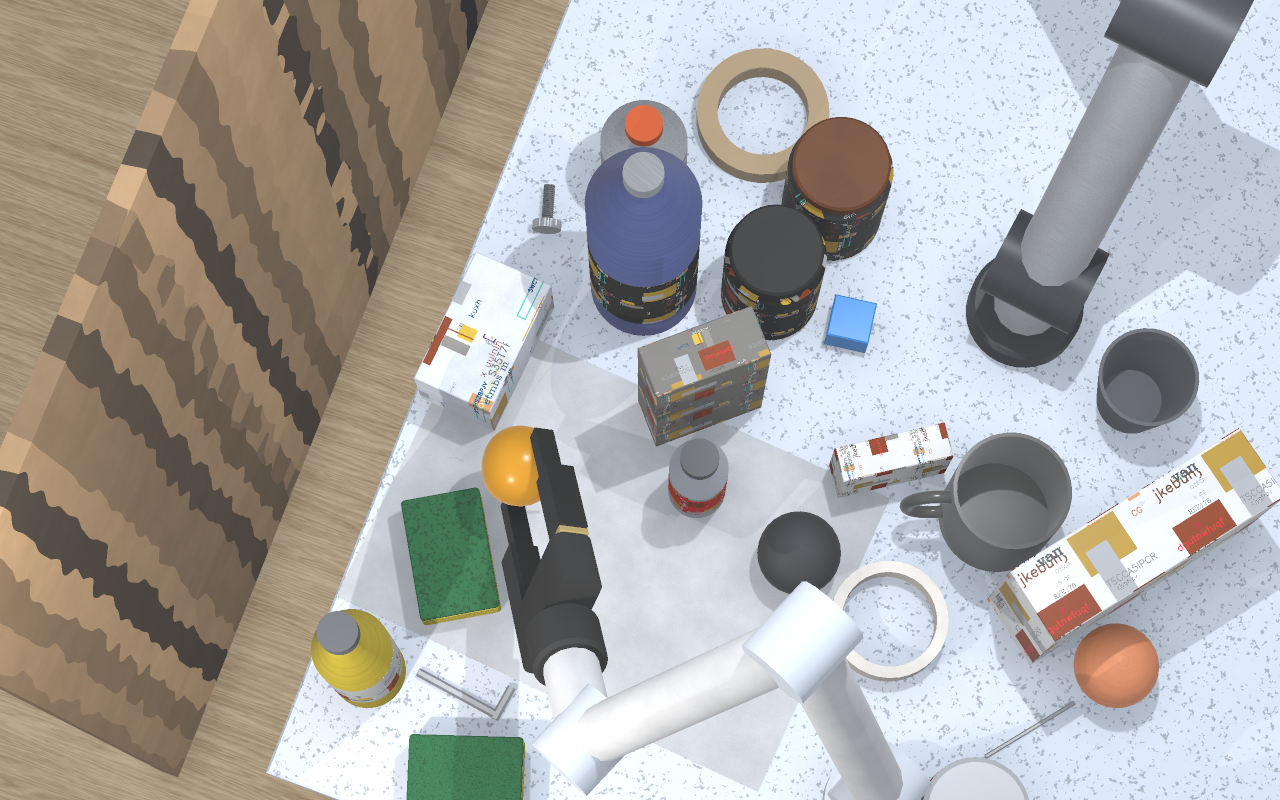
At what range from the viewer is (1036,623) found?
2098 mm

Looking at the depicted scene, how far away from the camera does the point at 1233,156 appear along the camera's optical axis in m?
2.304

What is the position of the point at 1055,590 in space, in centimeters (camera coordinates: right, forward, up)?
(31.3, 207.8, -14.4)

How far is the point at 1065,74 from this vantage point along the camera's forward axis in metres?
2.320

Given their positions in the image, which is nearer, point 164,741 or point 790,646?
point 790,646

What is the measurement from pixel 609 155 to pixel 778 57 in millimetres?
200

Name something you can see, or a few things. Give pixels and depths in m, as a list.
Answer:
- sponge [450, 556]: 2.197 m

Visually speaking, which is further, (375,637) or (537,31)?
(537,31)

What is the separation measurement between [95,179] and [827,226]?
1.247 meters

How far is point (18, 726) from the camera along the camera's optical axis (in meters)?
3.019

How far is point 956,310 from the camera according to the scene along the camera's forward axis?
7.466 feet

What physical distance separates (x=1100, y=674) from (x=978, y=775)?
0.124 meters

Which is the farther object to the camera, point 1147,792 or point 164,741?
point 164,741

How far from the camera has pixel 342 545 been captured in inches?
120.56

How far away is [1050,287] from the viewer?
83.15 inches

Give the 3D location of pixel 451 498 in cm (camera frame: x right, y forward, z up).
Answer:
(-15.1, 220.8, -7.9)

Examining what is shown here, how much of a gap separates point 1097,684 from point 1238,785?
0.491 feet

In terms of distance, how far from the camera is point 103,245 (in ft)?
6.768
